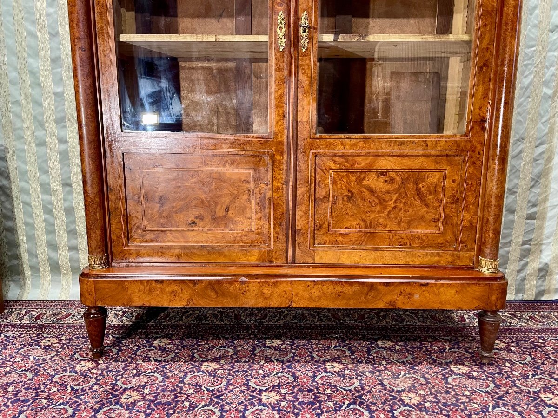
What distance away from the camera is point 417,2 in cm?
121

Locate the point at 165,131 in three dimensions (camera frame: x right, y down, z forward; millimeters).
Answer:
(-350, -238, 1221)

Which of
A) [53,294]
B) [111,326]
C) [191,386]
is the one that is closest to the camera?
[191,386]

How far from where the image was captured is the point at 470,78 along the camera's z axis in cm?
117

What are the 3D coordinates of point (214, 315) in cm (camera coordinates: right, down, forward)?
(-26, 43, 161)

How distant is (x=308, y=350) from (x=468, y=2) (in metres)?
1.19

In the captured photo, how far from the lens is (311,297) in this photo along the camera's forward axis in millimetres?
1224

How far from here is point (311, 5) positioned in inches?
44.7

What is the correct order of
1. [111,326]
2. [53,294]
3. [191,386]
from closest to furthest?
[191,386] → [111,326] → [53,294]

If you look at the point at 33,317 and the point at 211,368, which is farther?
the point at 33,317

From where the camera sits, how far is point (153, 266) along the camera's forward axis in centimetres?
128

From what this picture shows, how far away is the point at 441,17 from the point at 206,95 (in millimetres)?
749

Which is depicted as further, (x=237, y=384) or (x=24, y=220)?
(x=24, y=220)

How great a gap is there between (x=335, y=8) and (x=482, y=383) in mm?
1189

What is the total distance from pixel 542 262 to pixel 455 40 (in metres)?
1.11

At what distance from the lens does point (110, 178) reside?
1.24 metres

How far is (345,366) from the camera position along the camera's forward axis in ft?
4.10

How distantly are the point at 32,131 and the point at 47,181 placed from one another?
0.22 metres

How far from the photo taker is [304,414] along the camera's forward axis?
1029mm

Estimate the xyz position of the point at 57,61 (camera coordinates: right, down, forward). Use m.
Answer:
(-0.91, -0.61, 1.64)

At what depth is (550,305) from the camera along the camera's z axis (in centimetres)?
170

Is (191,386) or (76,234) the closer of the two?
(191,386)

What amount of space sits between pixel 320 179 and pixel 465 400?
74 centimetres
